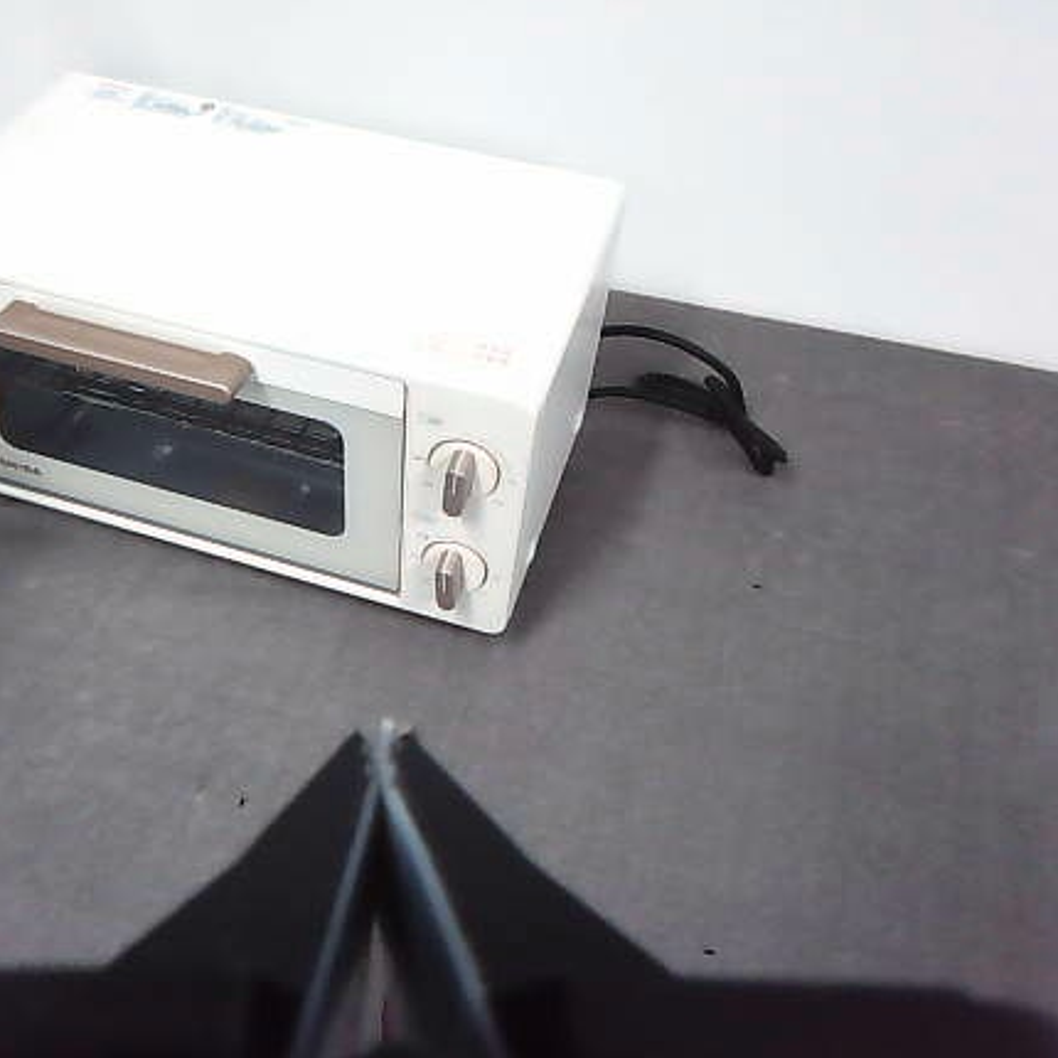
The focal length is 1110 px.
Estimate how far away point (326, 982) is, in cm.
8.7
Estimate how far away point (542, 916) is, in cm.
8.8
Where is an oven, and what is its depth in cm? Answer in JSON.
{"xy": [244, 328], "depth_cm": 54.0}
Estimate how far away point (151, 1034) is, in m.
0.054
